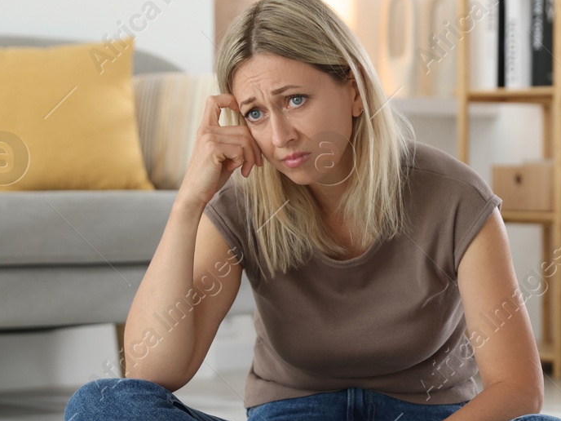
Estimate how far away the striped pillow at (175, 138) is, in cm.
368.8
